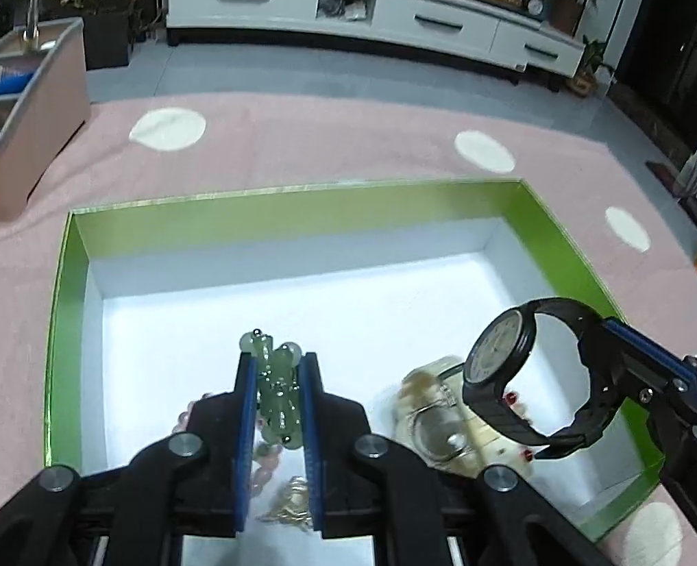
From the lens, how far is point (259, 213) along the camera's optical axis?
207 millimetres

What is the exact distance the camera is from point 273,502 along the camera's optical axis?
0.17 meters

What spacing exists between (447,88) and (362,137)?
145.2cm

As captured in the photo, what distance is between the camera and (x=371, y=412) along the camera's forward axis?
217mm

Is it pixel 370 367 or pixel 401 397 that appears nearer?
pixel 401 397

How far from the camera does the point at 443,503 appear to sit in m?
0.07

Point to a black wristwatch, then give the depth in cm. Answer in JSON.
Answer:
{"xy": [509, 364], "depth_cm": 12.2}

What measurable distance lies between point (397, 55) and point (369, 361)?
1.80 metres

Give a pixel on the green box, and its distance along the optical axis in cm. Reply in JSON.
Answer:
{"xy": [64, 303], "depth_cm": 14.4}

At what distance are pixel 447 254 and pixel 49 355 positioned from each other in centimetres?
25.4

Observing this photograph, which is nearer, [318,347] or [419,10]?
[318,347]

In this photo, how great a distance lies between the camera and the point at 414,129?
1.363 feet

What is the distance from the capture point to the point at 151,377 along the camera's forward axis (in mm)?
198

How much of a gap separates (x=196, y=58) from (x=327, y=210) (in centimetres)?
151.2

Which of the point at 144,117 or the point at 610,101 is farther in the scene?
the point at 610,101

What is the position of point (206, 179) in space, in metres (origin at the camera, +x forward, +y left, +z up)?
(0.305, 0.108, 0.080)

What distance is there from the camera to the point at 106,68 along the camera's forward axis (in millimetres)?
1233

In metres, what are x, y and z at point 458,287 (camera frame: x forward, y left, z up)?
(0.286, -0.077, -0.004)

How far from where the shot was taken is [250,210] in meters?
0.20

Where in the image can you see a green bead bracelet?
[276,382]

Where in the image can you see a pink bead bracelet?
(264, 470)
